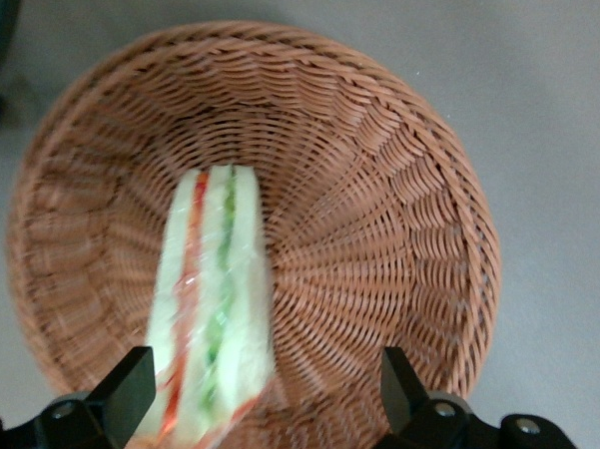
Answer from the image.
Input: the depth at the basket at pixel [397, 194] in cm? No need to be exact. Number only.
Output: 24
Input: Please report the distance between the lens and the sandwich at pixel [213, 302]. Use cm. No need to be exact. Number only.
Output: 19
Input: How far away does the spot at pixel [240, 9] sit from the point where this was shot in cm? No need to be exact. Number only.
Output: 25
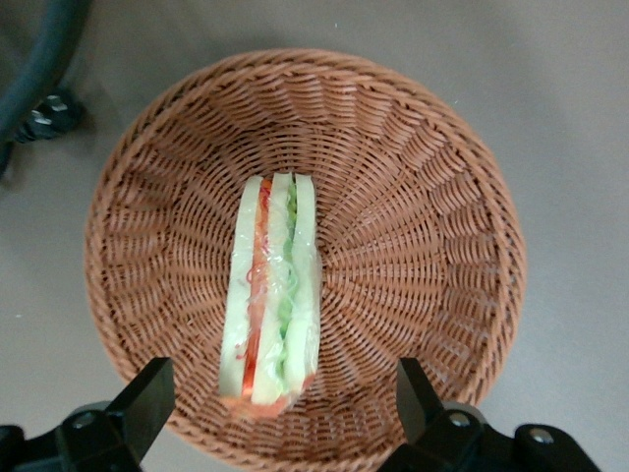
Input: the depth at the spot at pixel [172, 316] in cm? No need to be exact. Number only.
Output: 31
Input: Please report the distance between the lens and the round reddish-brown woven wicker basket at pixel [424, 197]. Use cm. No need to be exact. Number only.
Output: 28
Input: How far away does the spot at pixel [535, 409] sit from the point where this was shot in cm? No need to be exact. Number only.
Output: 31
